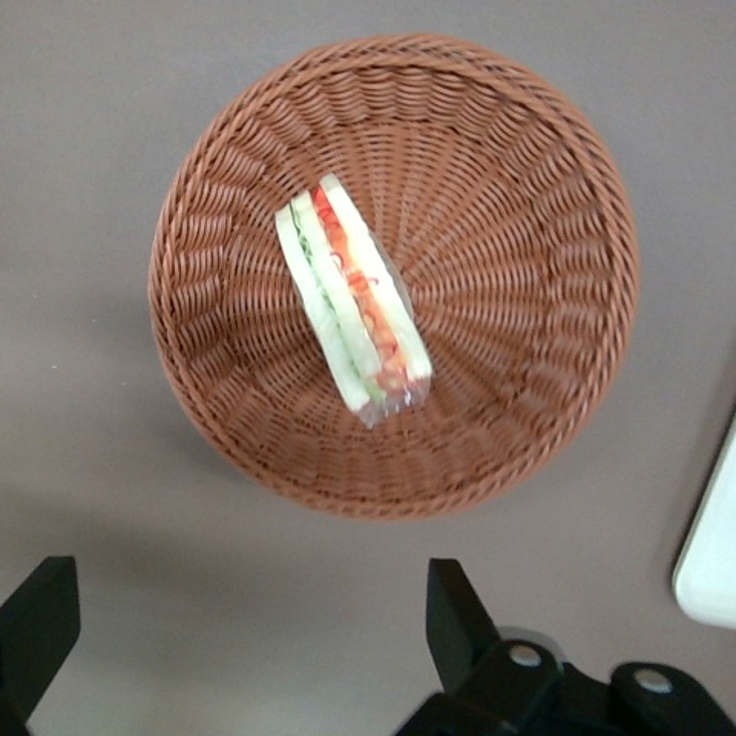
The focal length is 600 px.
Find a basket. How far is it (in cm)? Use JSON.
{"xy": [528, 353], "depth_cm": 40.6}
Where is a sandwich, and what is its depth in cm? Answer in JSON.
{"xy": [351, 299], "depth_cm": 31.9}
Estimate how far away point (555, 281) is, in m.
0.390
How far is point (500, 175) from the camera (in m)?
0.381
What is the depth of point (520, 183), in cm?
37.9
